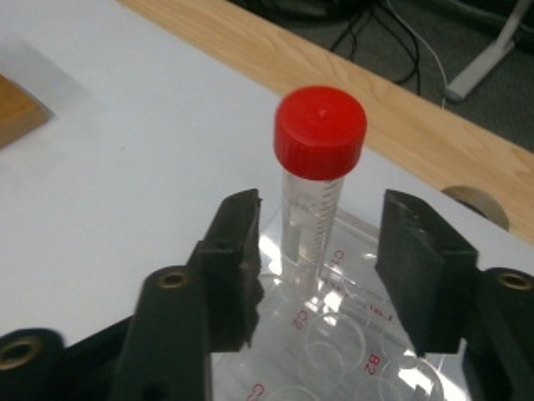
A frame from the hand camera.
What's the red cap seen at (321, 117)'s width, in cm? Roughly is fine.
2 cm
